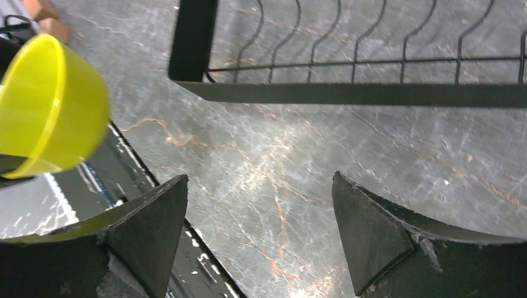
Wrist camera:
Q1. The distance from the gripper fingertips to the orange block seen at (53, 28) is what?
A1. roughly 41.5cm

